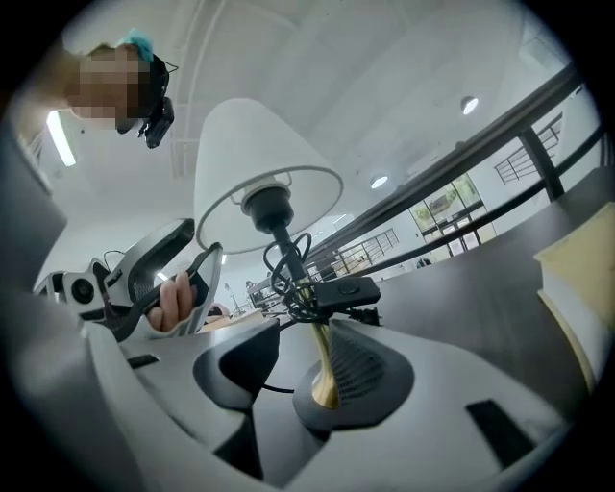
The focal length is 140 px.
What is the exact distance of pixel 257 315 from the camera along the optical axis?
1341mm
